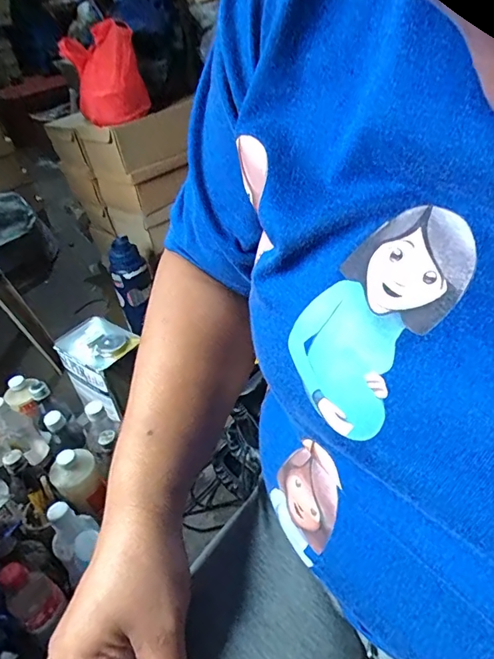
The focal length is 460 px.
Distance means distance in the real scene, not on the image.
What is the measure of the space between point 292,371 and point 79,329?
2.639ft

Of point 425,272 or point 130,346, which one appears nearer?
point 425,272

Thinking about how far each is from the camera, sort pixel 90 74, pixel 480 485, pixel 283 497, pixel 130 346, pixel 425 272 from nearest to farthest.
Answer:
pixel 480 485, pixel 425 272, pixel 283 497, pixel 130 346, pixel 90 74

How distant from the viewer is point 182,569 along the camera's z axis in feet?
0.829

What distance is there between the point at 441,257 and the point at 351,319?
37 millimetres

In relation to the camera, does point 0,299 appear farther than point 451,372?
Yes

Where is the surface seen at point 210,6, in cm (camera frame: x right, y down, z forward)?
(-8.3, -74.3, 104.9)

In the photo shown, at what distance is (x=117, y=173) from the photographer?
1.036 meters

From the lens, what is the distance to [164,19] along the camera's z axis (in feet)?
3.459

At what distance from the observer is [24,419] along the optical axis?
35.18 inches

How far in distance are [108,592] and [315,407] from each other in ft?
0.493

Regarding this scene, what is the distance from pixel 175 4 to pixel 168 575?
123.4 cm

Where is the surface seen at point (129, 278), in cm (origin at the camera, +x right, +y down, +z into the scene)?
(-27.8, -12.1, 108.1)

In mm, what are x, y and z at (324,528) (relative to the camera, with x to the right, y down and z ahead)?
(36, 92, 211)

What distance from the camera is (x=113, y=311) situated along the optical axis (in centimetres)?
137.0

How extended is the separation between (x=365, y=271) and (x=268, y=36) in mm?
109

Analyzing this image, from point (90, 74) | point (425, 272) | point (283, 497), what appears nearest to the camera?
point (425, 272)

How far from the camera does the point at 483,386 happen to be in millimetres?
135

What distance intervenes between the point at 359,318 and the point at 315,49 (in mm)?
109

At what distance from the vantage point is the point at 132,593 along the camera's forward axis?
0.233 m

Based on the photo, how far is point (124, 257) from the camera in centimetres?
104.8

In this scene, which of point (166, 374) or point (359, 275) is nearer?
point (359, 275)

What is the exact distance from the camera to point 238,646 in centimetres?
25.6
